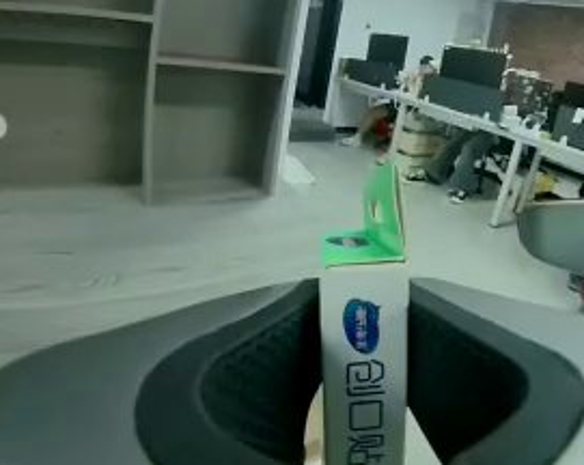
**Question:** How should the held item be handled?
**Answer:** Grip the carton gently by its sides so it doesn't get crushed, and keep it upright.

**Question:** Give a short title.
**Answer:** Gripper at work in an office

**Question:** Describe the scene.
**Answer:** A gripper with two dark, textured fingers is in the foreground of an office. Behind it are a pale wood-look surface and an empty shelving unit on the left. On the right, people sit at a row of white desks with monitors.

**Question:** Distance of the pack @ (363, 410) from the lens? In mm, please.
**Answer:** Approximately 100 millimetres

